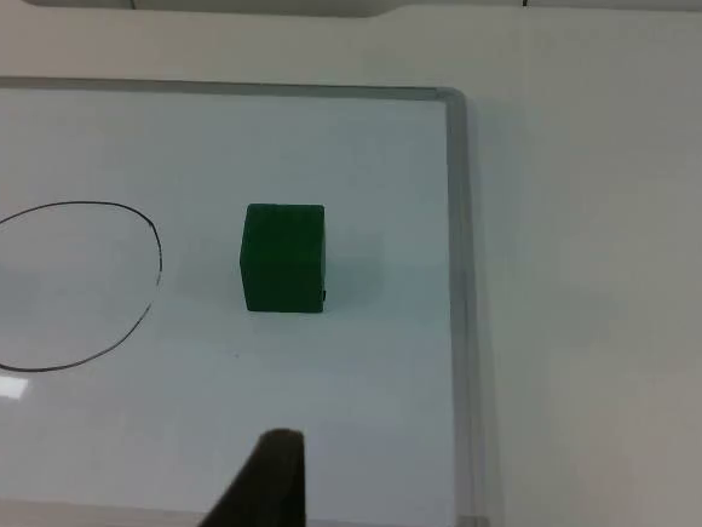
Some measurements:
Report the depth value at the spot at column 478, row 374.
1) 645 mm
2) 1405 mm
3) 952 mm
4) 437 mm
4
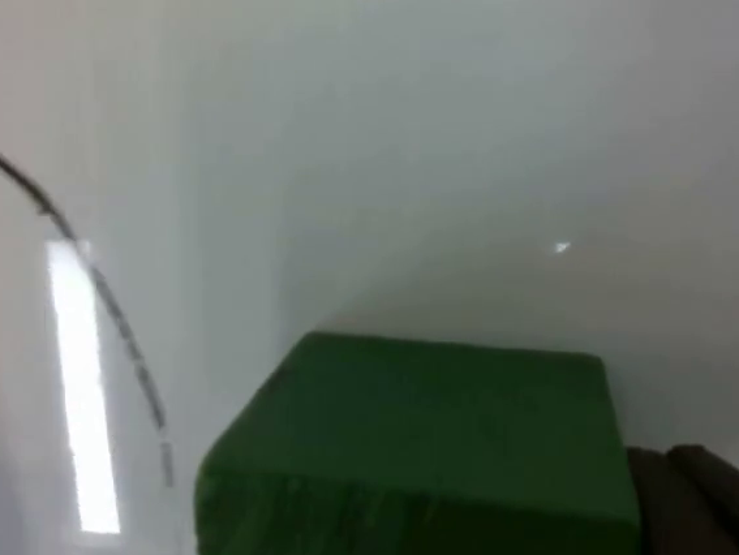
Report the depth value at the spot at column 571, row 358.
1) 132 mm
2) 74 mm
1
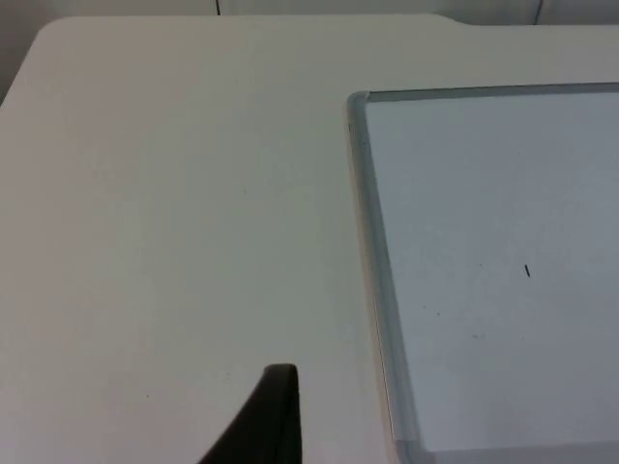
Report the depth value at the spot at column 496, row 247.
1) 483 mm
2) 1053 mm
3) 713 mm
1
